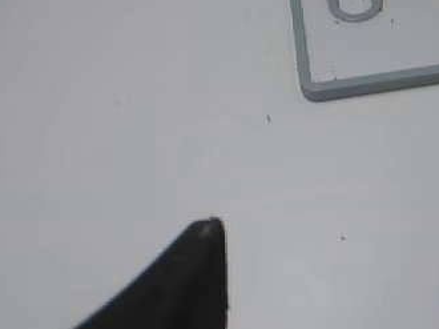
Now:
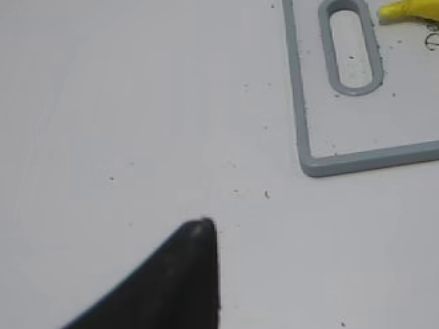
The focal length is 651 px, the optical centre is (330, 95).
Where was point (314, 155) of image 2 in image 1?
[315, 79]
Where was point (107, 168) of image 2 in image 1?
[113, 93]
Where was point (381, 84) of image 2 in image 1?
[380, 10]
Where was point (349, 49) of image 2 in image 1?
out of view
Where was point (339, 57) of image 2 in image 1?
out of view
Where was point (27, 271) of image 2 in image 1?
[41, 189]
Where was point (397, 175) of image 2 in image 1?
[395, 98]
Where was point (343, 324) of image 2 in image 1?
[344, 236]
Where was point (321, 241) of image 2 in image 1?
[322, 161]
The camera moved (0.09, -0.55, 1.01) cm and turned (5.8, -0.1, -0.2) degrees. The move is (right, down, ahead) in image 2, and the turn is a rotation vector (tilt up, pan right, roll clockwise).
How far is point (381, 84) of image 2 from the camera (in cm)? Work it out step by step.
In image 1: (380, 10)
Lens distortion: small
Corrected for the turn = (380, 10) rotated by (-5.8, 0.1, 0.2) degrees = (381, 77)
Shift in y = 77 − 84 = -7 px, too small to triangulate
Depth by eye ≈ 47.0 cm
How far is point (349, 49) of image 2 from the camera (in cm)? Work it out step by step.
In image 1: out of view, so can't triangulate
Depth by eye ≈ 49.9 cm
